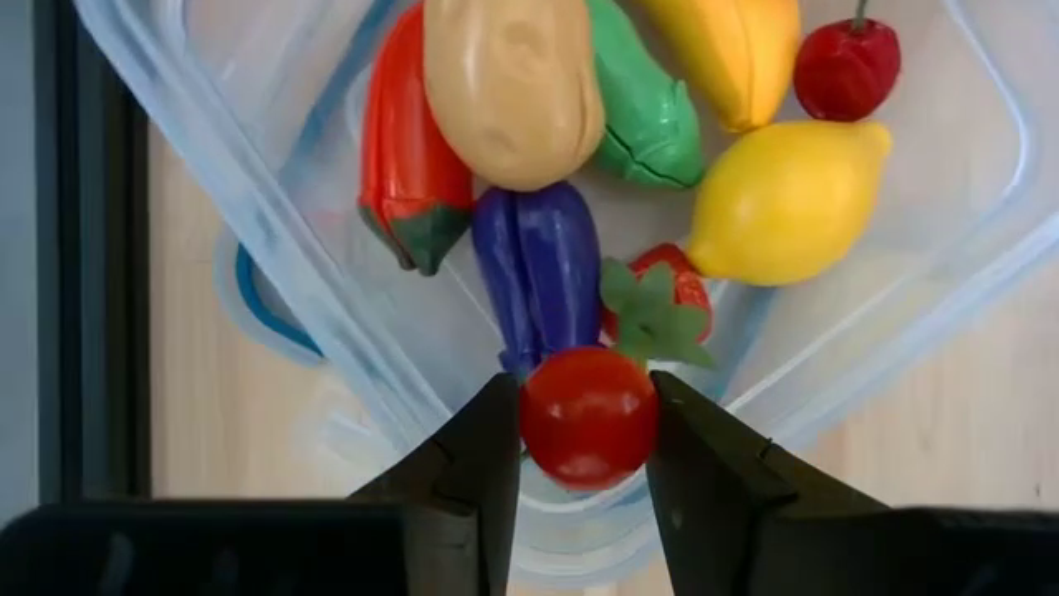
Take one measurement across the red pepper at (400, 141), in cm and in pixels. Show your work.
Real size ≈ 5.5 cm
Endpoints: (376, 57), (438, 268)
Size in pixels = √((438 − 376)² + (268 − 57)²) = 220 px
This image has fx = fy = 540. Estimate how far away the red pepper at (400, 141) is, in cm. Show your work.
Depth = focal length × real size ÷ size in pixels = 540 × 5.5 ÷ 220 = 13.5 cm
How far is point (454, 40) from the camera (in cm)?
11.3
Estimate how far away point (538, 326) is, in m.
0.137
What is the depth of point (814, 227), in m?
0.131
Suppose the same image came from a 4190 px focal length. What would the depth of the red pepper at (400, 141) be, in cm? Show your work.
Depth = focal length × real size ÷ size in pixels = 4190 × 5.5 ÷ 220 = 104.8 cm
